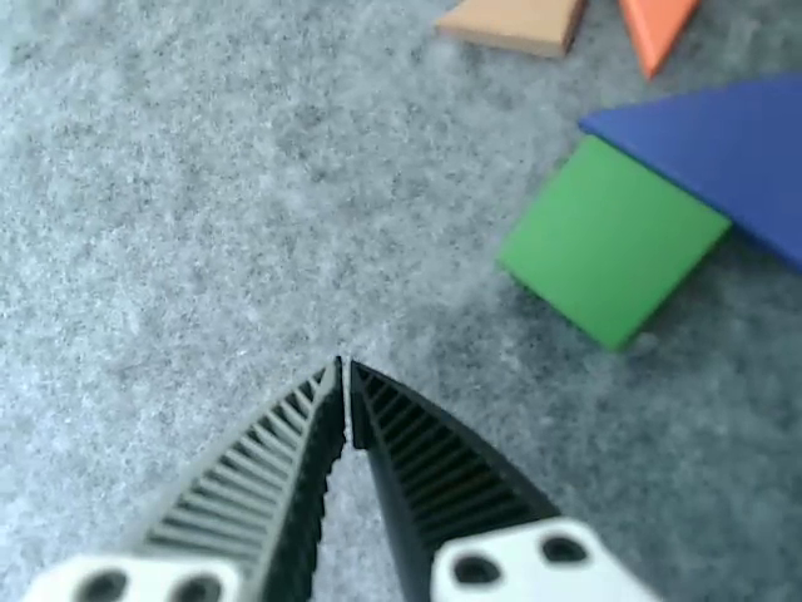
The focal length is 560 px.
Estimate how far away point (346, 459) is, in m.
0.153
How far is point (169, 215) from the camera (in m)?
0.182
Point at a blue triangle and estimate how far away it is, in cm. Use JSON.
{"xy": [728, 143], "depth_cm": 11.8}
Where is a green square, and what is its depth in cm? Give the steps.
Location: (610, 237)
Opposite edges: (558, 309), (659, 177)
Span in pixels = √((659 − 558)² + (309 − 177)²) = 166 px
Actual span ≈ 3.5 cm
Depth = focal length × actual span ÷ span in pixels = 560 × 3.5 ÷ 166 = 11.8 cm
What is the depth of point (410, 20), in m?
0.157
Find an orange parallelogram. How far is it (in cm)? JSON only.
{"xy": [656, 21], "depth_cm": 12.6}
